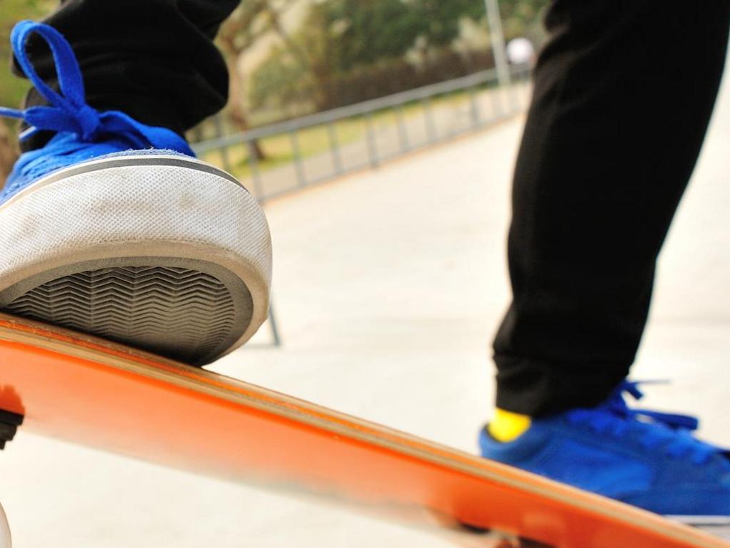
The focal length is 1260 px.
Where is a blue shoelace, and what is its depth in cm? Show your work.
Position in the image: (74, 100)
Edges: (10, 44), (189, 154)
Span in pixels = sqrt((189 - 10)**2 + (154 - 44)**2) = 210 px
Actual span ~ 7.8 cm
Depth = focal length * actual span / span in pixels = 1260 * 7.8 / 210 = 46.8 cm
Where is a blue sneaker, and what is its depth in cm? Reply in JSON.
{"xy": [117, 229], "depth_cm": 39.3}
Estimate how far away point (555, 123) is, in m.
0.580
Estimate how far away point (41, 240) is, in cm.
39.4
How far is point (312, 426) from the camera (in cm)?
44.6
